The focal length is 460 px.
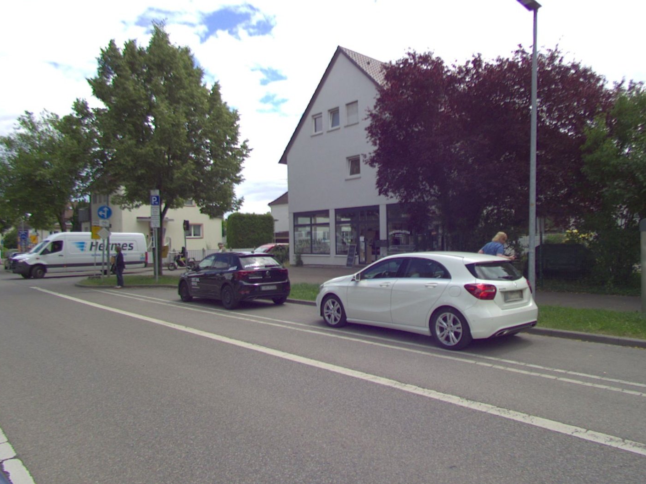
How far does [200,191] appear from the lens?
21.7 meters

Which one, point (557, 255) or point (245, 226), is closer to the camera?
point (557, 255)

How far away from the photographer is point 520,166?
1200cm

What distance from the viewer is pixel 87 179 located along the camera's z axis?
21.3m

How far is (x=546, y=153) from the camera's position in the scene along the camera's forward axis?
1292cm

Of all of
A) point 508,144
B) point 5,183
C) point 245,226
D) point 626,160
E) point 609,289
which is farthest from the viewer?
point 245,226

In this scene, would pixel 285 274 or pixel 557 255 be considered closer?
pixel 285 274

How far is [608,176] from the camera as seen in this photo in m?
10.7

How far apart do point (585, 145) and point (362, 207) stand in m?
12.6

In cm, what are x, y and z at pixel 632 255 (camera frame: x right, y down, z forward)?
(814, 35, 1163)

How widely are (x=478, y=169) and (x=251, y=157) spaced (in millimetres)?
14636

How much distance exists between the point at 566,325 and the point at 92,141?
22665 mm

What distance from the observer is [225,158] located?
2344cm

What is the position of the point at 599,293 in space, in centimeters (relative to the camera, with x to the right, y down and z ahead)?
(695, 127, 1114)

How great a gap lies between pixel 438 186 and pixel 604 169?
585 cm

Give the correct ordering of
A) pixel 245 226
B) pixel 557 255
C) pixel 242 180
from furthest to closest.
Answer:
pixel 245 226 > pixel 242 180 > pixel 557 255

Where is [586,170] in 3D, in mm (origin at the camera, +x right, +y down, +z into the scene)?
(6866, -1799, 11592)

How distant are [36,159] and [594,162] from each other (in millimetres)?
35910

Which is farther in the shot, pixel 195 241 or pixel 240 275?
pixel 195 241

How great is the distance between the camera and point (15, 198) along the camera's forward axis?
33.7 metres

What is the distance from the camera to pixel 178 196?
2311cm

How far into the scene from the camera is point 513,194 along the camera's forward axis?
12554 millimetres

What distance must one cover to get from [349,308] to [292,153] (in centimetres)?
2038
